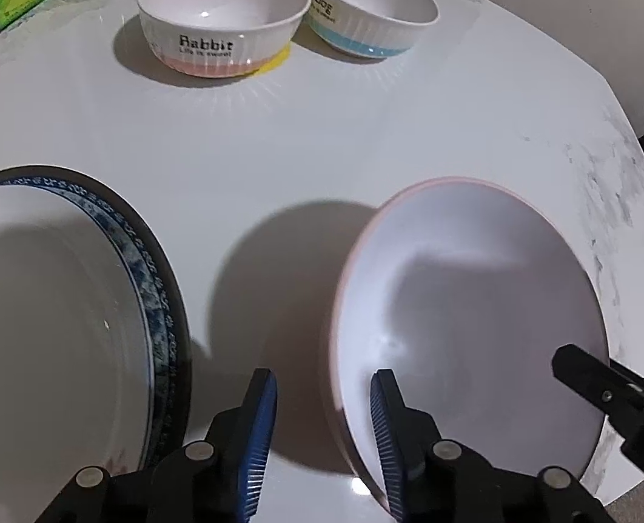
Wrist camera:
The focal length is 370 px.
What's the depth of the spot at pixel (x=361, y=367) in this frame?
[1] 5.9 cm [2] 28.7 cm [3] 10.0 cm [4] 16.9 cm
4
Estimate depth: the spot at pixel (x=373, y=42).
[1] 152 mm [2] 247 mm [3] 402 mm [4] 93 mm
2
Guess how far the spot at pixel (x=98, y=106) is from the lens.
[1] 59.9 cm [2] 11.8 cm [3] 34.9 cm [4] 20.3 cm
4
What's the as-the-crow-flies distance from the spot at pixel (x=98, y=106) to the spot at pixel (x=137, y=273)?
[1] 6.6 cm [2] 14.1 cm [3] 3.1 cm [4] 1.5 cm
2
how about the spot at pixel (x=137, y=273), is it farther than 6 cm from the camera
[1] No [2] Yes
2
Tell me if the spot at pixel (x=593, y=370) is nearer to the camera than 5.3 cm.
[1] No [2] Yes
1
